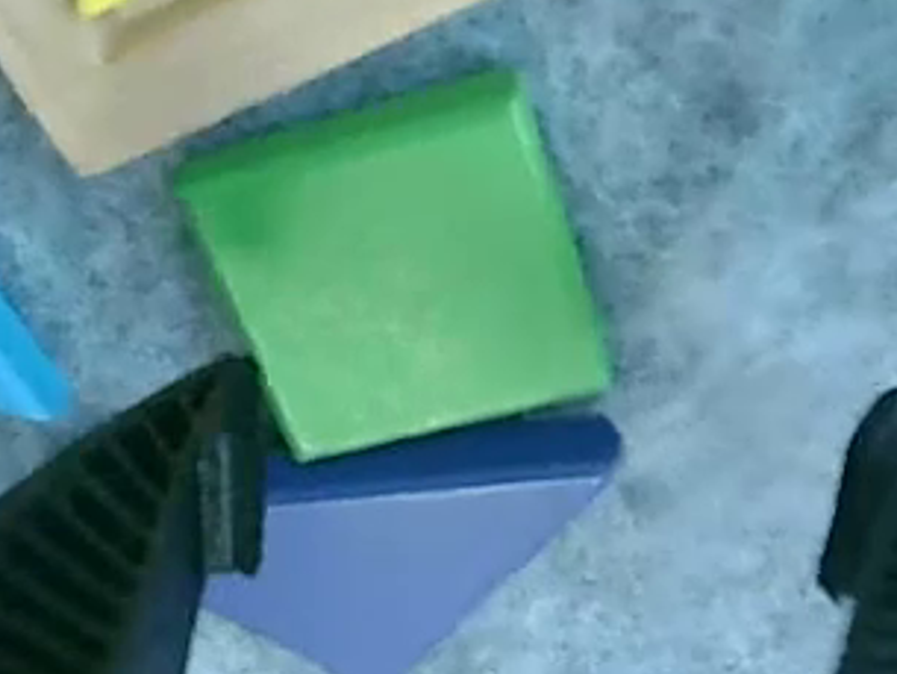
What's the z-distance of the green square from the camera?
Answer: roughly 0.129 metres
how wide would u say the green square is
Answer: roughly 0.034 metres
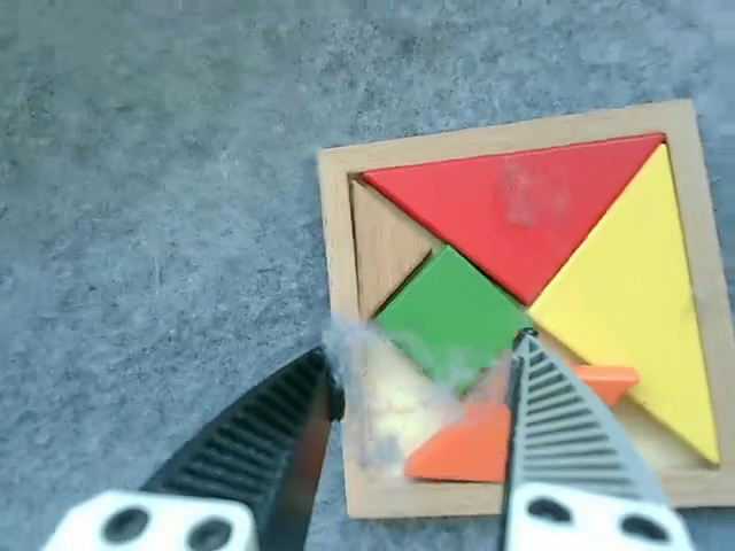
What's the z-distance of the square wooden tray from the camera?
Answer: roughly 0.163 metres
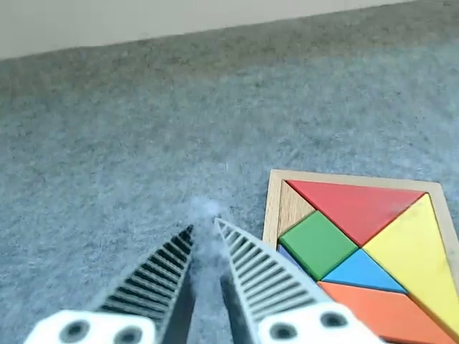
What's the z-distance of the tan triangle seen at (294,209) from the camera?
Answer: roughly 0.221 metres
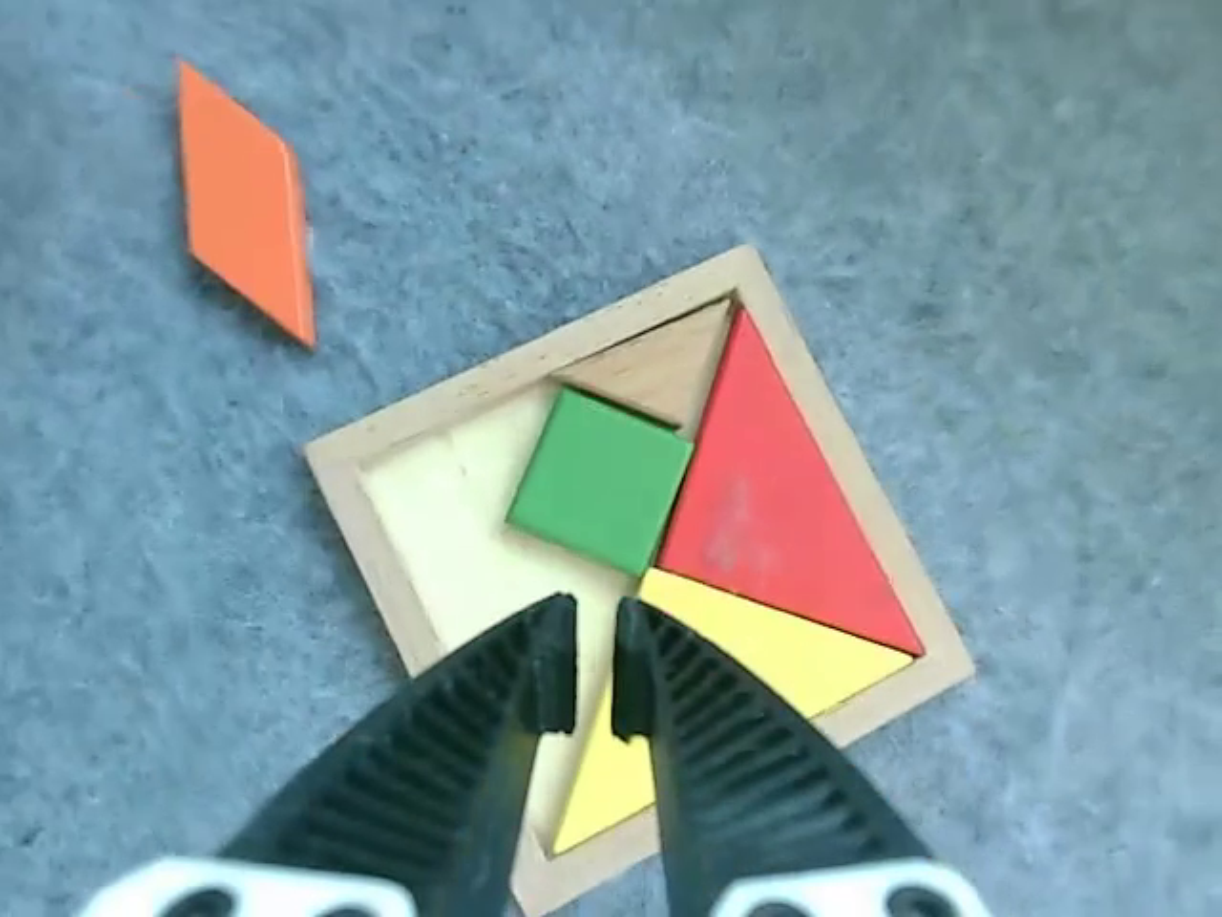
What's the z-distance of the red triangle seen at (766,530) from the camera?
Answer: roughly 0.205 metres
